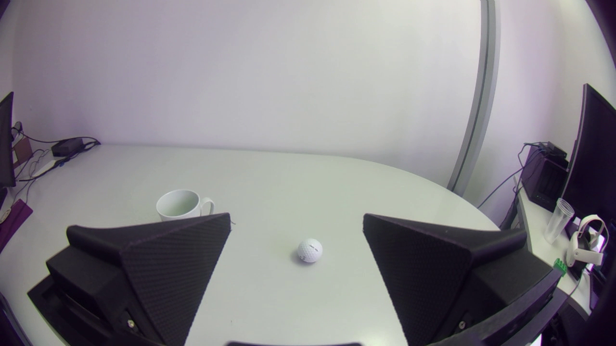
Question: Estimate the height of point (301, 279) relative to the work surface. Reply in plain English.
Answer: Its height is 0 millimeters.

